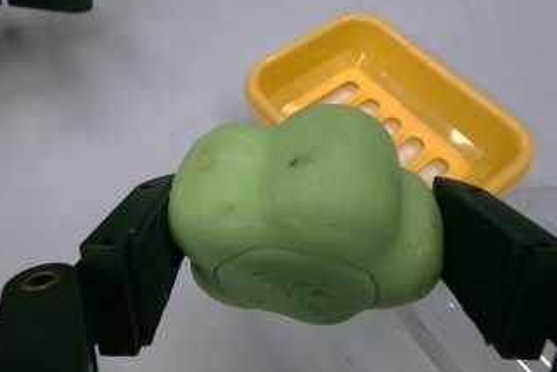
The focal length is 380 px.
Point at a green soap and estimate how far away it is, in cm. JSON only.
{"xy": [308, 213], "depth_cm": 6.6}
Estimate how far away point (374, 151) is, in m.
0.07
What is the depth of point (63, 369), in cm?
4.8
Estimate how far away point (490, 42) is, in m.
0.25
